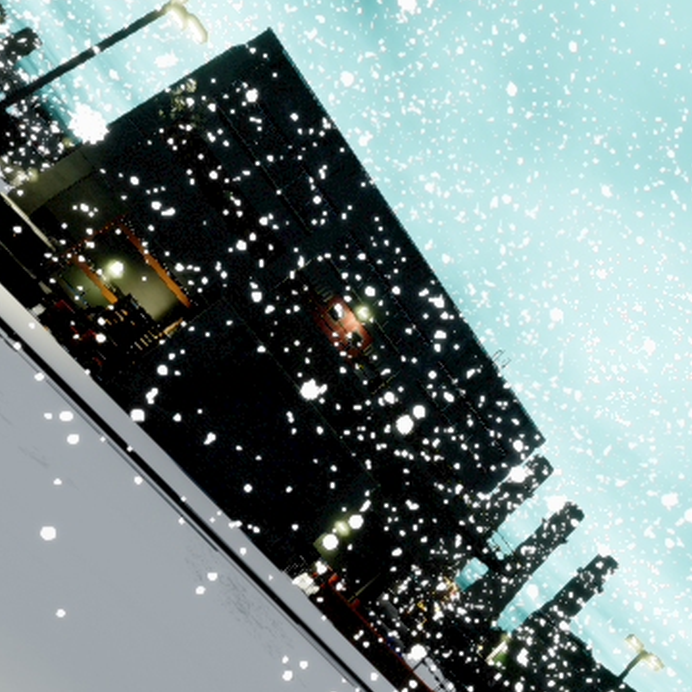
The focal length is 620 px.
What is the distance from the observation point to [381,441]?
32.5 meters

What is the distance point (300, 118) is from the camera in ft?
103

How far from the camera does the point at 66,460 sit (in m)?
12.8

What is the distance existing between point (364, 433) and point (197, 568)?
60.4ft

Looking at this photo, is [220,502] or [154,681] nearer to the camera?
[154,681]

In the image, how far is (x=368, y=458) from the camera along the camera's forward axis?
32.3 metres

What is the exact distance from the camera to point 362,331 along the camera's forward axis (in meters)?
32.2

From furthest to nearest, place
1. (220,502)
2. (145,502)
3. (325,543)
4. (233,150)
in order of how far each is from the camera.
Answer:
1. (233,150)
2. (220,502)
3. (145,502)
4. (325,543)

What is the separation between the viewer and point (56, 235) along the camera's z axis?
1150 inches

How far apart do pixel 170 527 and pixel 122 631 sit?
23.3ft

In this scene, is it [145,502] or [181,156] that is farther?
[181,156]

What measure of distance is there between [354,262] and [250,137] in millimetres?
7191

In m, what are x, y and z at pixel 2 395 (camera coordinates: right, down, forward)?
(-6.33, 1.06, 12.85)

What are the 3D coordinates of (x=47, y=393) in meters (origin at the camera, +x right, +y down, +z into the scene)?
(-6.92, 1.28, 15.99)

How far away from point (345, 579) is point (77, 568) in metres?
25.3

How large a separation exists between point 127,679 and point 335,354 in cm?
2158

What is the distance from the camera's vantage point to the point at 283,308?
102 feet

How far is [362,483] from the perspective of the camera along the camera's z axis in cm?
2374

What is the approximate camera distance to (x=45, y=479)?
10914 millimetres

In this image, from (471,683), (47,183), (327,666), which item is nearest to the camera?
(327,666)

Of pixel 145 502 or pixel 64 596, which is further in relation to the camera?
pixel 145 502

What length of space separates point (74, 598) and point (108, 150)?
2481 centimetres

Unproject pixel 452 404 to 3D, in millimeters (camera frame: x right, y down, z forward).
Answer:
(5963, 3316, 33181)
